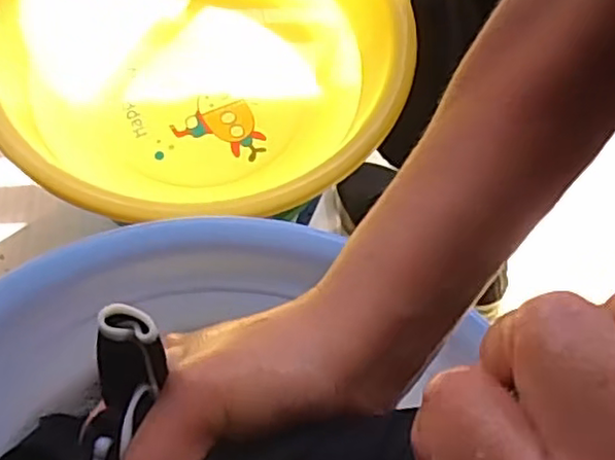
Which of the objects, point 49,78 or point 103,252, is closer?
point 103,252

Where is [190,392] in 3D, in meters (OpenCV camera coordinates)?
(-0.037, 0.051, 0.216)

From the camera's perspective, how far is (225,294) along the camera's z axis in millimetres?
429

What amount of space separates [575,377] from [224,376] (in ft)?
0.406

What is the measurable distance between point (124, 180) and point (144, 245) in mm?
191

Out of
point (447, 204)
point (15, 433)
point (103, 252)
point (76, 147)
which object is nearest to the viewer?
point (447, 204)

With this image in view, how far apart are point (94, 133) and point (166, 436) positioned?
1.350 feet

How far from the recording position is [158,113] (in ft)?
1.917

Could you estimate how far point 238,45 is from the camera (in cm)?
60.7

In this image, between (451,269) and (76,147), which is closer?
(451,269)

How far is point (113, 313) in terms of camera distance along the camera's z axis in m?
0.213

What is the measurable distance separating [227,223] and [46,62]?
0.924ft

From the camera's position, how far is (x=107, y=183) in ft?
1.792

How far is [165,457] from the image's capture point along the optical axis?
0.209m

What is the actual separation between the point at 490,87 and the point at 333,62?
0.345m

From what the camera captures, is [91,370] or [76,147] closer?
[91,370]

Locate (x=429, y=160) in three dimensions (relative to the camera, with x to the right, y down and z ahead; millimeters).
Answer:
(46, -27, 260)

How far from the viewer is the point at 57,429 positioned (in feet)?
1.395

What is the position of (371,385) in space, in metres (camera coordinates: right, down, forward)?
(0.022, 0.054, 0.241)

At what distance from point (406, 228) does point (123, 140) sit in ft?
1.276

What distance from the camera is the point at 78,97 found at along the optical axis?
57.9 cm

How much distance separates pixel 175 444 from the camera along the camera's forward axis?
0.690 feet

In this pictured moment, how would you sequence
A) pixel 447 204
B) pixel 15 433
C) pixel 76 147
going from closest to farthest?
pixel 447 204 → pixel 15 433 → pixel 76 147
